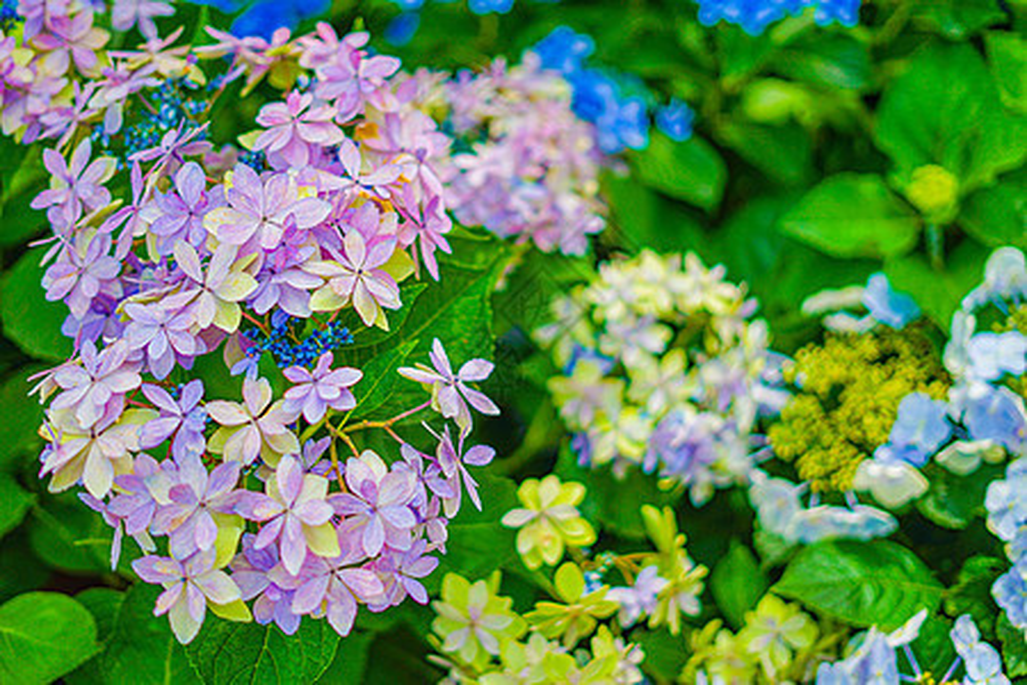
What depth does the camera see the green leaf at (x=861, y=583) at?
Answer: 0.675 meters
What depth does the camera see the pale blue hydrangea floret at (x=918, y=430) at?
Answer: 0.660 meters
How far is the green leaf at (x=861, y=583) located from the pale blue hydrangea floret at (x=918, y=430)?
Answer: 0.075 meters
